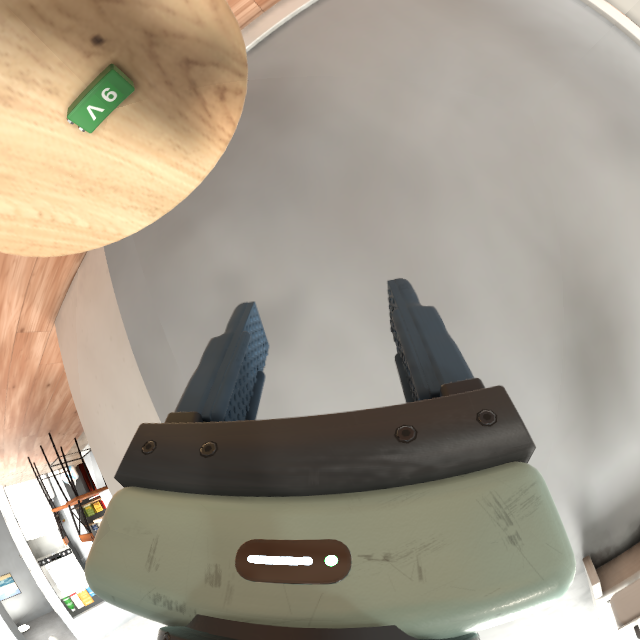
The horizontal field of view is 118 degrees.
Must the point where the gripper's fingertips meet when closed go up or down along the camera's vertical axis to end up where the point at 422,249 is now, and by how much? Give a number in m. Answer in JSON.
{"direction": "up", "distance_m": 0.077}

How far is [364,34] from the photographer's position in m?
0.344

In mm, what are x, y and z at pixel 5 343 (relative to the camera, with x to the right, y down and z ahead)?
(-1218, 91, 756)

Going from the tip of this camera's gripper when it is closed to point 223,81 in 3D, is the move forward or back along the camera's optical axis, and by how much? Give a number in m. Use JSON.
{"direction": "forward", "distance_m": 0.036}

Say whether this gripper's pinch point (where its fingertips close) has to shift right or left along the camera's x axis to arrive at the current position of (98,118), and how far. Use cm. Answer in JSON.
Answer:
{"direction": "left", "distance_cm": 15.5}

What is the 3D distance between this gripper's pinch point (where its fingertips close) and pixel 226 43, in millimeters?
214

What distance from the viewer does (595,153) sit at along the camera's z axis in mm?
231

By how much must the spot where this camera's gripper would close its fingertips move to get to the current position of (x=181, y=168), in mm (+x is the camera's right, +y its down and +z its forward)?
(-134, -142, 98)

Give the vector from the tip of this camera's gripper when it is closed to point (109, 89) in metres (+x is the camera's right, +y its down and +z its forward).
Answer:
(-0.140, -0.148, -0.024)

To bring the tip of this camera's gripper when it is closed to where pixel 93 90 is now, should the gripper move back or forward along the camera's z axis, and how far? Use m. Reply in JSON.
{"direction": "back", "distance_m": 0.031}

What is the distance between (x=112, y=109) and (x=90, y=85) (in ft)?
0.086

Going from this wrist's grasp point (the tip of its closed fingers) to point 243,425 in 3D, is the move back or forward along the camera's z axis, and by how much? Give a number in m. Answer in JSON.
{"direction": "back", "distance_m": 0.086}

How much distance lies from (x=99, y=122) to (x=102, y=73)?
0.036 m

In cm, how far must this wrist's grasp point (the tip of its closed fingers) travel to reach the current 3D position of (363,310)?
21.1

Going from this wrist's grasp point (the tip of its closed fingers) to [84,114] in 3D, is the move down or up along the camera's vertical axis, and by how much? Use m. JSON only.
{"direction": "up", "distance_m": 0.135}

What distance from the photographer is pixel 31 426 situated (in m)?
1.439

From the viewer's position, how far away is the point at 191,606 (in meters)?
0.032

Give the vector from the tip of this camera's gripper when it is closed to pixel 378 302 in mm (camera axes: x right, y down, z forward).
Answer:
(65, -18, 198)

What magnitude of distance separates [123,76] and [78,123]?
0.044m

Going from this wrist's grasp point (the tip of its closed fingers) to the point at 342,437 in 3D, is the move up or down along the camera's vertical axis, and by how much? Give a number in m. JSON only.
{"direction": "down", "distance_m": 0.027}
